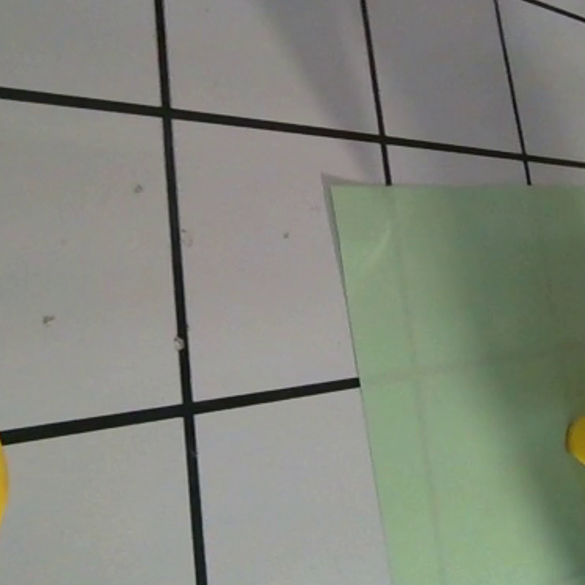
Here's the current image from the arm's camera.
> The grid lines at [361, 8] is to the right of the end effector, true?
Yes
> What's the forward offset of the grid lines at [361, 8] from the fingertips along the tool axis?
9.0 in
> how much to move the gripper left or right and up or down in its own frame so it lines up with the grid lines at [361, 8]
1.0 in right and 1.5 in up
